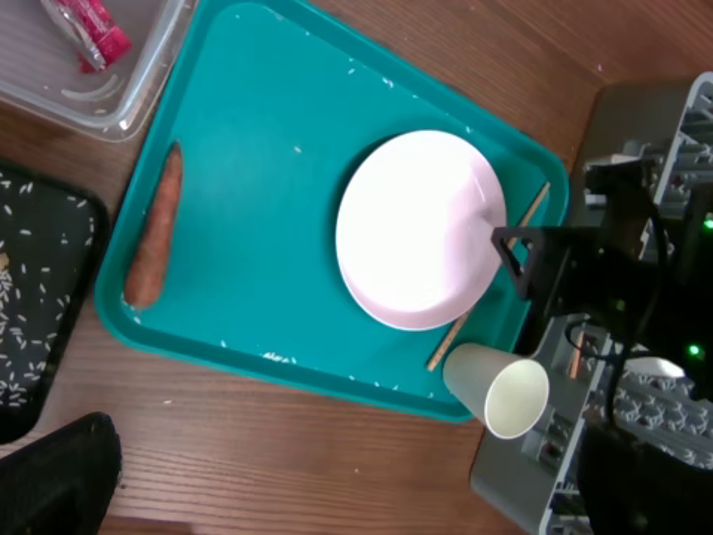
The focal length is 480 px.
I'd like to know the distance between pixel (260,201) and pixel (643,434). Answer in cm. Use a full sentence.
distance from pixel (260,201) to pixel (643,434) is roughly 59.8 centimetres
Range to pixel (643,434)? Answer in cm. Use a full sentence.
Along the camera's viewing axis, pixel (643,434) is 64.9 centimetres out.
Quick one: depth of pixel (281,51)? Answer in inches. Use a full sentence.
From where the picture was taken, pixel (281,51) is about 15.3 inches away.
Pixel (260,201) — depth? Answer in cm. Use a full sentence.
The camera is separated from pixel (260,201) by 40.3 centimetres.
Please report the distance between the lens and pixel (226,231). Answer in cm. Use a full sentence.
The estimated depth of pixel (226,231) from the camera is 39.5 centimetres.
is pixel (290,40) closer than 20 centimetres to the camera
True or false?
false
